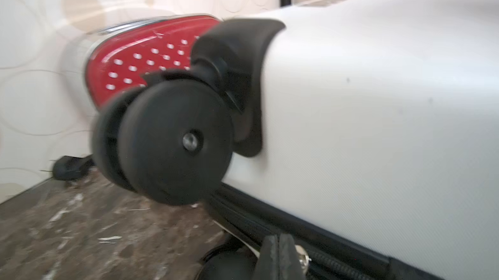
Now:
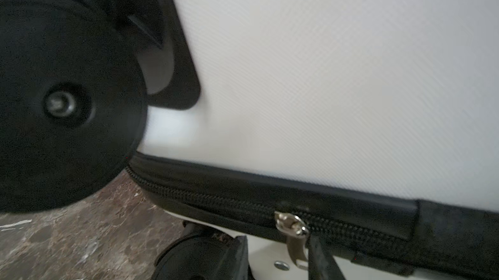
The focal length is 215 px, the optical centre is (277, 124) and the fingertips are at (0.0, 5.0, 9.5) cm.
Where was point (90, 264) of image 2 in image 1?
out of view
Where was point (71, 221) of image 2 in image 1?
[147, 244]
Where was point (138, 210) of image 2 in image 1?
[197, 242]
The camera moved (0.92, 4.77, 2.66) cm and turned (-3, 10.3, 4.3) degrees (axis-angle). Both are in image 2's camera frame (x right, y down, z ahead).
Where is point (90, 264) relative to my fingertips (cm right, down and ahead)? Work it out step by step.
Match in image 1: out of view, so can't triangulate
Depth: about 18.3 cm
Right of the camera: about -16.0 cm
Down from the camera: about 11.3 cm
From the fingertips = (right, down, depth) - fingertips = (-16.0, 11.3, 18.3) - (0.0, 5.0, 9.5) = (-16.0, 6.3, 8.8) cm
Between the fingers? no
